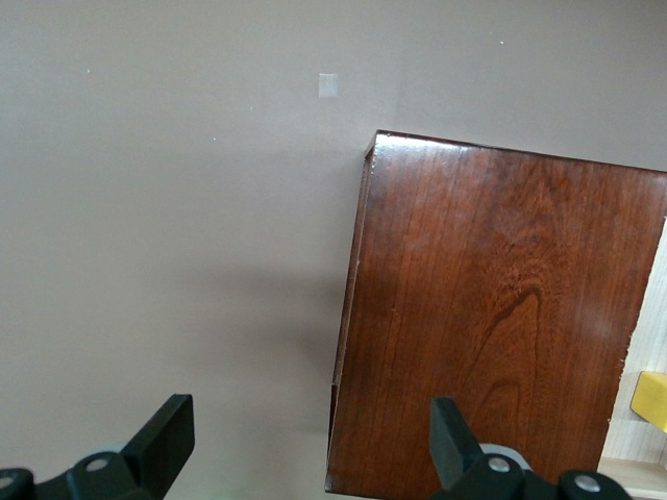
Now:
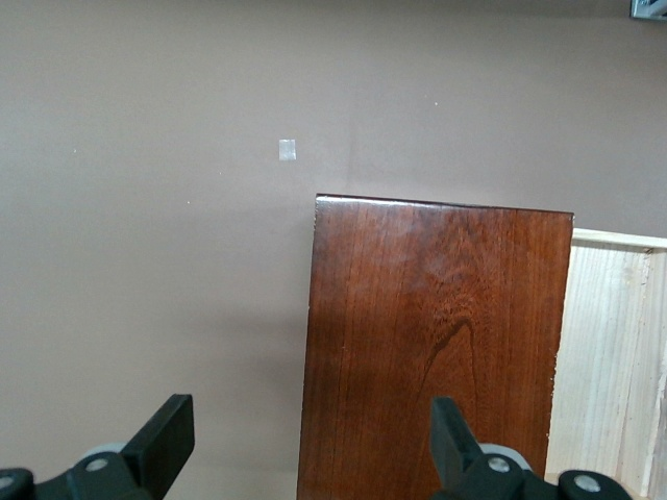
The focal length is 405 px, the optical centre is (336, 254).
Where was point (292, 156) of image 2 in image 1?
[333, 93]
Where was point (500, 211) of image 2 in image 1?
[590, 166]
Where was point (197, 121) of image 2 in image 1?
[228, 45]
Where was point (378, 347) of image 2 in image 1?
[433, 312]
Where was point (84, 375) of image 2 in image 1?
[96, 320]
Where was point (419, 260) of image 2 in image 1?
[489, 217]
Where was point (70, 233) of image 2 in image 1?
[82, 166]
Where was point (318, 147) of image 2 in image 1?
[363, 85]
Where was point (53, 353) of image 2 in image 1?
[63, 295]
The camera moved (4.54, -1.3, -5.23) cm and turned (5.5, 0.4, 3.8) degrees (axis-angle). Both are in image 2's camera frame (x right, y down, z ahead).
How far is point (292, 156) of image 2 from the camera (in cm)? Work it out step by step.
In image 1: (333, 93)
Lens distortion: small
Without the rotation = (333, 93) rotated by (-5.5, -0.4, -3.8) degrees = (321, 137)
Shift in x = 321 − 292 = 29 px
Pixels from centre = 321 − 336 = -15 px
Depth = (focal length × move right − pixels from centre × move ahead) / shift = (405 × 4.54 − (-15) × (-5.23)) / 29 = (1838.7 − 78.45) / 29 = 1760.25 / 29 = 60.7 cm
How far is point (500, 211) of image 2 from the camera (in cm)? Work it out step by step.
In image 1: (590, 166)
Lens distortion: small
Without the rotation = (590, 166) rotated by (-5.5, -0.4, -3.8) degrees = (577, 190)
Shift in x = 577 − 500 = 77 px
Pixels from centre = 577 − 336 = 241 px
Depth = (focal length × move right − pixels from centre × move ahead) / shift = (405 × 4.54 − 241 × (-5.23)) / 77 = (1838.7 − (-1260.43)) / 77 = 3099.13 / 77 = 40.2 cm
